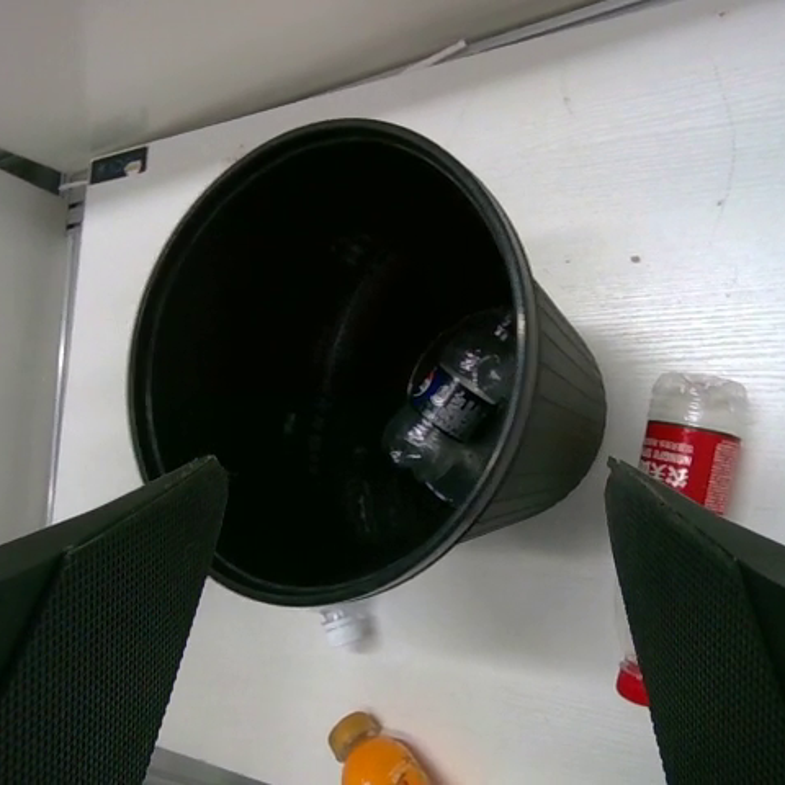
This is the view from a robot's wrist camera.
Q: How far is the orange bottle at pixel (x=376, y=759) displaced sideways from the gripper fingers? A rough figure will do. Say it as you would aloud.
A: Left: four centimetres
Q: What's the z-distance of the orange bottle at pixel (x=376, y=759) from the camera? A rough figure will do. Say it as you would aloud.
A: Fifty-one centimetres
